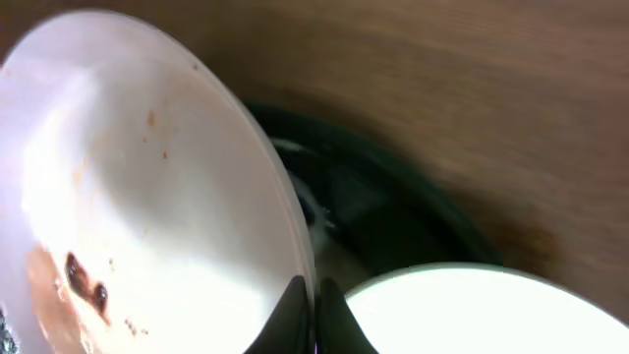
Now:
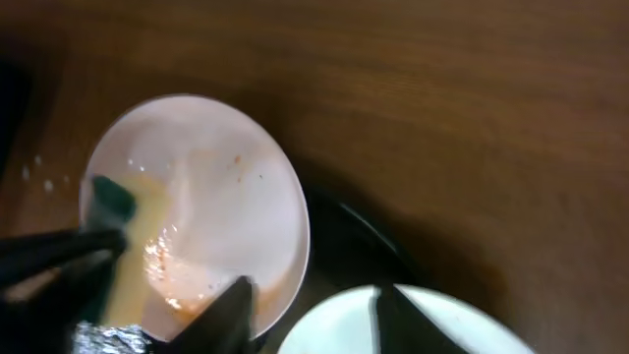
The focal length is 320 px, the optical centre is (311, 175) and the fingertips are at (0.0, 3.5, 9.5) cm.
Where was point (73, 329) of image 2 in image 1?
out of view
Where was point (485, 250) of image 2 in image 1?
[539, 211]
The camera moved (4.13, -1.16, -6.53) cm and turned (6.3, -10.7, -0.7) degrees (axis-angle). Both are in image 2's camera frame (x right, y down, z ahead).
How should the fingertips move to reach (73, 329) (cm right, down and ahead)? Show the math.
Same point in image 1: out of view, so can't triangulate
Depth ~ 17.1 cm
Right of the camera ~ -12.9 cm
Down from the camera ~ 8.3 cm
Offset = (right, down, depth) - fingertips = (-12.9, 8.3, 17.1) - (0.0, 3.5, 9.5) = (-12.9, 4.8, 7.6) cm
Would the fingertips close on that exact spot? no
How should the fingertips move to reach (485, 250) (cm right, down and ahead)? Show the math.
Same point in image 1: (539, 211)
Lens distortion: small
Corrected for the turn = (539, 211) rotated by (-6.3, 10.7, 0.7) degrees = (650, 261)
Parallax in x = 650 - 485 = 165 px
Pixels from centre = 650 - 311 = 339 px
Depth = (focal length * move right - pixels from centre * move ahead) / parallax = (320 * 4.13 - 339 * (-6.53)) / 165 = (1321.6 - (-2213.67)) / 165 = 3535.27 / 165 = 21.4 cm
Right of the camera = (x - centre x) * depth / focal length = (485 - 311) * 21.4 / 320 = 11.6 cm
Down from the camera = (y - centre y) * depth / focal length = (250 - 175) * 21.4 / 320 = 5.0 cm
Offset = (right, down, depth) - fingertips = (11.6, 5.0, 21.4) - (0.0, 3.5, 9.5) = (11.6, 1.5, 11.9) cm
Would the fingertips close on that exact spot? no
